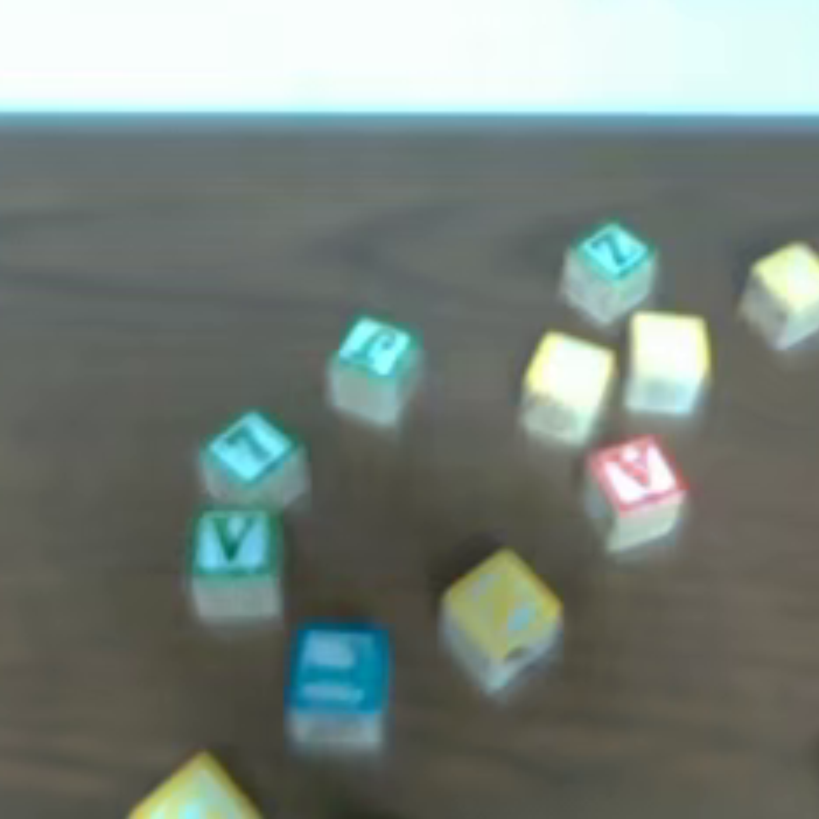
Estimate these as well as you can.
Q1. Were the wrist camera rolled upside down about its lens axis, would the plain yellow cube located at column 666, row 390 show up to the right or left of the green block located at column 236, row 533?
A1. left

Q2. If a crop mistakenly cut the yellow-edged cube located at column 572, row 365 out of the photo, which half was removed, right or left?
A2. right

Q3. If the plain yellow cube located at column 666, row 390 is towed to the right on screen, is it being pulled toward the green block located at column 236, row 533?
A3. no

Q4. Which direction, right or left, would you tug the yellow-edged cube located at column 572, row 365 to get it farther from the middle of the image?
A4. right

